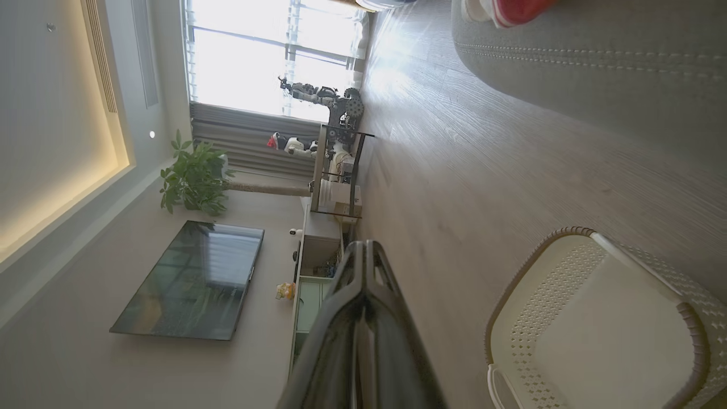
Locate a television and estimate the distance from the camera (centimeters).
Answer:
(191,281), 230.3 centimeters

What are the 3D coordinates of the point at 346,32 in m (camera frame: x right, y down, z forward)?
(-0.193, -2.147, 3.497)

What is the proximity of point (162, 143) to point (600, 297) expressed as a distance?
4.55 m

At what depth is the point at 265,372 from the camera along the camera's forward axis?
1.81 metres

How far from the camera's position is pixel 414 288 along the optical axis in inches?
48.57

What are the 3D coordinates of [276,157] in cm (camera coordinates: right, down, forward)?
(-119.3, -64.5, 390.9)

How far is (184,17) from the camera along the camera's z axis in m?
3.35

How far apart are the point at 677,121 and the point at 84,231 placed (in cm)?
361.9

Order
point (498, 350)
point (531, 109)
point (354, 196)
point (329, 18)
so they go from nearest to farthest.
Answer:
point (498, 350) → point (531, 109) → point (354, 196) → point (329, 18)

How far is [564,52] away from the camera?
0.19 metres

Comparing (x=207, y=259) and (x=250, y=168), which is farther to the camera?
(x=250, y=168)

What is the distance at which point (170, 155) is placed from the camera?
3876 mm

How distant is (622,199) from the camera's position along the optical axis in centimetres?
44.0

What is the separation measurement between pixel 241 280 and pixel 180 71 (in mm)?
2941

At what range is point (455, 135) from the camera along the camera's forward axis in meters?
1.02

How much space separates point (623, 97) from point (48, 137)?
3547 mm

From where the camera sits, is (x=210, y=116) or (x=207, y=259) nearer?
(x=207, y=259)

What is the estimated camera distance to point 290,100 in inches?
153.34

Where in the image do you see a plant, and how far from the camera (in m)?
[193,178], 3.281 m
